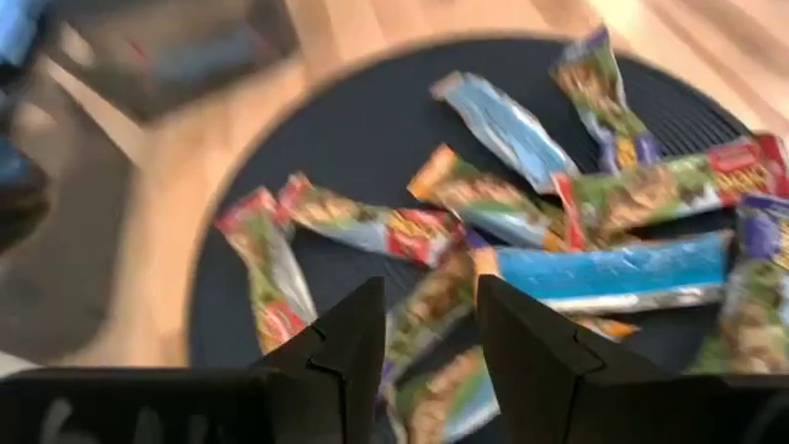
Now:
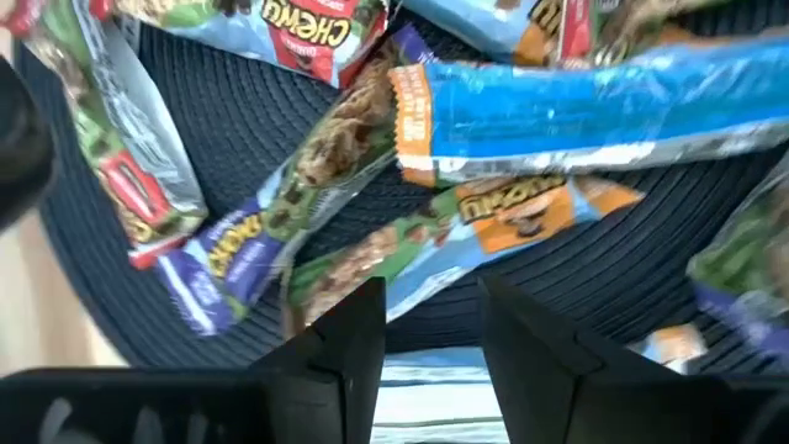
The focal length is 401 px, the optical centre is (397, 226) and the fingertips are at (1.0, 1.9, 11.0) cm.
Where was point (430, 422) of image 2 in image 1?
out of view
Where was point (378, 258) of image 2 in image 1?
[465, 373]
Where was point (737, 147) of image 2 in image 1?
[687, 300]
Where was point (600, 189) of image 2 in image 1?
[608, 323]
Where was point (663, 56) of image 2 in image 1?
[628, 246]
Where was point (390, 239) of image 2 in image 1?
[474, 359]
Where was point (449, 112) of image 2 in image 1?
[510, 272]
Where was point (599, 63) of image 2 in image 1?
[592, 250]
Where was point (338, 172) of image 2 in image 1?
[436, 315]
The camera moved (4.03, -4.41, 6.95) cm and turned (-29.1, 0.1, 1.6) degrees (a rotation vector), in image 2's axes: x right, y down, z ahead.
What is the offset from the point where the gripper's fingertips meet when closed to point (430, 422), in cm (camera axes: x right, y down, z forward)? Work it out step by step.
Same point in image 1: out of view, so can't triangulate
Estimated depth ≈ 14.6 cm
Right of the camera = (x - centre x) · depth / focal length = (430 - 397) · 14.6 / 401 = 1.2 cm
Down from the camera = (y - centre y) · depth / focal length = (422 - 226) · 14.6 / 401 = 7.1 cm
Offset = (right, down, depth) - fingertips = (1.2, 7.1, 14.6) - (1.0, 1.9, 11.0) = (0.2, 5.2, 3.6) cm
Would closing now pinch that exact spot? no
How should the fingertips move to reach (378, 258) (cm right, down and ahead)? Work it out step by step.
Same point in image 1: (465, 373)
Lens distortion: small
Without the rotation = (465, 373) rotated by (29.1, -0.1, -1.6) degrees = (462, 161)
Parallax in y = 161 - 258 = -97 px
Pixels from centre = 161 - 226 = -65 px
Depth = (focal length · move down - pixels from centre · move ahead) / parallax = (401 · (-4.41) - (-65) · 6.95) / (-97) = (-1768.41 - (-451.75)) / (-97) = -1316.66 / (-97) = 13.6 cm
Right of the camera = (x - centre x) · depth / focal length = (378 - 397) · 13.6 / 401 = -0.6 cm
Down from the camera = (y - centre y) · depth / focal length = (258 - 226) · 13.6 / 401 = 1.1 cm
Offset = (right, down, depth) - fingertips = (-0.6, 1.1, 13.6) - (1.0, 1.9, 11.0) = (-1.6, -0.8, 2.6) cm
Would closing now pinch that exact spot? no
